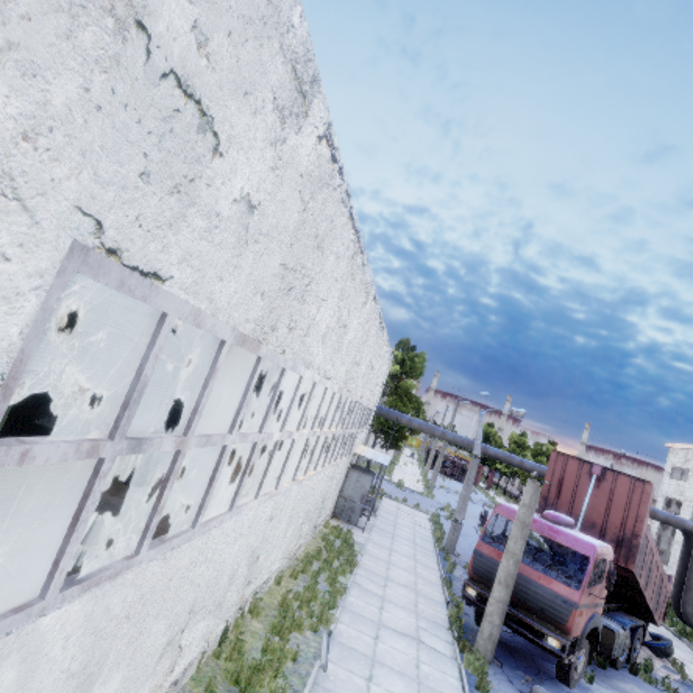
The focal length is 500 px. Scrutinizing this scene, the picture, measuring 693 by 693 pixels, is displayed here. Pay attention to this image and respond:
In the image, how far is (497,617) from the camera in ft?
45.0

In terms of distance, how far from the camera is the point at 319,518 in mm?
18472

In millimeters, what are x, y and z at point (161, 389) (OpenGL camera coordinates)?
(-6611, -1443, -17612)

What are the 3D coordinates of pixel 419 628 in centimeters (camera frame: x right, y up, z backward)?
(184, -732, -1402)

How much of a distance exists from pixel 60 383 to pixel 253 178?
534 inches

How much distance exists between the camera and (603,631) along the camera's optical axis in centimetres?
1582

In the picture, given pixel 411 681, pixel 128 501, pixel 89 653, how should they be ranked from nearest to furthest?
1. pixel 89 653
2. pixel 411 681
3. pixel 128 501

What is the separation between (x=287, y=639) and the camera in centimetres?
991

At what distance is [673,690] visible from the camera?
17217 millimetres

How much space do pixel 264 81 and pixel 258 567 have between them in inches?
377

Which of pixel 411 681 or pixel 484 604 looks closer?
pixel 411 681

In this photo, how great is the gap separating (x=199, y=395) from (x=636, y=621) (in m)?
19.1

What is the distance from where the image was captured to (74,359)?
15.5 metres

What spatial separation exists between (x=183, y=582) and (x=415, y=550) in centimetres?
1810

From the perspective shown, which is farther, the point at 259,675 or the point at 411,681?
the point at 411,681

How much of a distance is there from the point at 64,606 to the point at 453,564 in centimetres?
1911

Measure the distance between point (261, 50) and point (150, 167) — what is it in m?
1.55

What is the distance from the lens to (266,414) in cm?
771

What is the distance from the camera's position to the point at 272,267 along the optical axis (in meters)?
5.64

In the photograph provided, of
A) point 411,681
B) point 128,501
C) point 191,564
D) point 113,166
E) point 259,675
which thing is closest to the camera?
point 113,166

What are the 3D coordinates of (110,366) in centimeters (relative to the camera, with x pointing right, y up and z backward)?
(-753, -55, -1557)

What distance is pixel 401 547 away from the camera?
73.5 feet

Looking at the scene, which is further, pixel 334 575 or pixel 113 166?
pixel 334 575
